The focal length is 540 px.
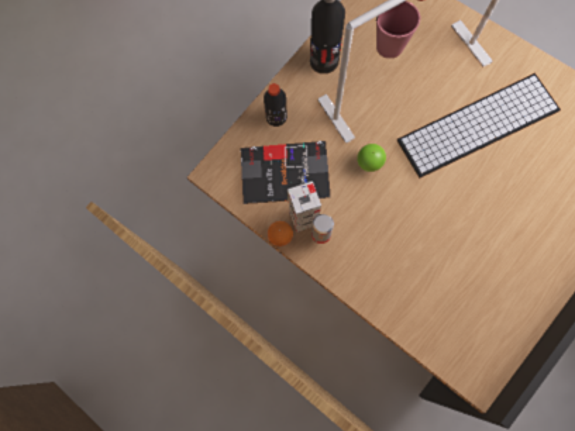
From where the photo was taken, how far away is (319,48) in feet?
4.921

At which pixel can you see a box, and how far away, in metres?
(303, 206), 1.311 metres

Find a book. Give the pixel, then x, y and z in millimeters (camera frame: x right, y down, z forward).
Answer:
(283,171), at (-11, -127, 1541)

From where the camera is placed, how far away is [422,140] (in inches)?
60.89

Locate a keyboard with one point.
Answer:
(478,126)

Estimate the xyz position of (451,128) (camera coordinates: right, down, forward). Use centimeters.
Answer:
(45.6, -24.2, 155.3)

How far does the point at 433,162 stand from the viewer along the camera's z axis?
152.9 cm

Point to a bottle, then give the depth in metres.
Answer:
(326,33), 1.422 metres

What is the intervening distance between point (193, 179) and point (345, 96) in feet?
1.674

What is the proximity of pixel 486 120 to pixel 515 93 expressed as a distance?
4.49 inches

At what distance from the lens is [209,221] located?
2285 mm

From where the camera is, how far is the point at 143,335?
216.7cm

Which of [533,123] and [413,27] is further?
[533,123]

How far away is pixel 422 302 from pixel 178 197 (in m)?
1.240

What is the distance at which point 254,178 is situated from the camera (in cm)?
153.8

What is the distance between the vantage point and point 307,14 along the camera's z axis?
2528 mm

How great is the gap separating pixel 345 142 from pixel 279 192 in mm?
238

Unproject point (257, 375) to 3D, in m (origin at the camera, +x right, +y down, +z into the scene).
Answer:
(-0.121, 0.638, 2.121)

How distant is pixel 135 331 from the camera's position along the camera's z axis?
2172 mm

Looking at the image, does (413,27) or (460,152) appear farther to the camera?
(460,152)
